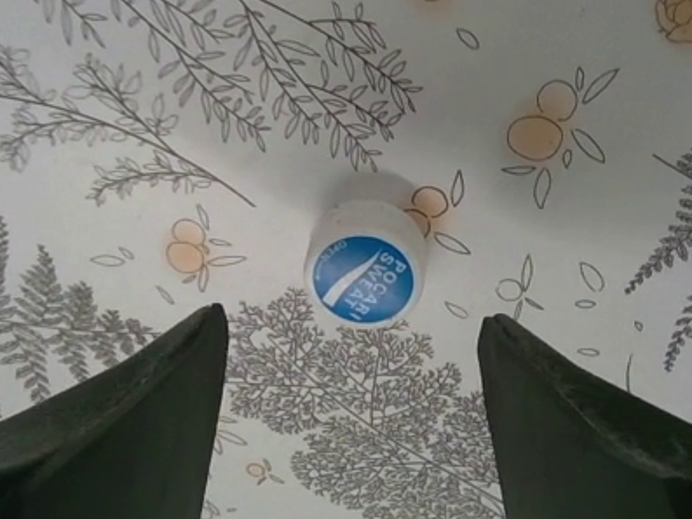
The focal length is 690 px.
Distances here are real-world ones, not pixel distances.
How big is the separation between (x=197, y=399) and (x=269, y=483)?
4.31 inches

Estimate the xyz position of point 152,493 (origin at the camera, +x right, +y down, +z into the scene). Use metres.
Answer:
(-0.027, 0.033, 0.097)

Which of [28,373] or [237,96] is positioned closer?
[237,96]

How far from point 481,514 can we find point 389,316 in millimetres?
89

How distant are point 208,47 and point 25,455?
4.39 inches

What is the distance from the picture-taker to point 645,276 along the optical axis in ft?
0.569

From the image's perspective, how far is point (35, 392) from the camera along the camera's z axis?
0.214m

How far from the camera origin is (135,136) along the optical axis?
170 millimetres

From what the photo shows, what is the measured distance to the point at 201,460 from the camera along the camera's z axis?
0.413 feet

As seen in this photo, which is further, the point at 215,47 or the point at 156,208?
the point at 156,208

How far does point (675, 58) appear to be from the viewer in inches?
5.82

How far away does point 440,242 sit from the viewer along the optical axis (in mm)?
175

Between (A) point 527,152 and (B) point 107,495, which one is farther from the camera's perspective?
(A) point 527,152

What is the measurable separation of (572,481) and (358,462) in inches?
5.41

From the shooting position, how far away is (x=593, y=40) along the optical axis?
0.486ft

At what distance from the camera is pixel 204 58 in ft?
0.522

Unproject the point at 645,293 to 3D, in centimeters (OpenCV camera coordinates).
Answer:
(7.8, 0.9, 17.6)
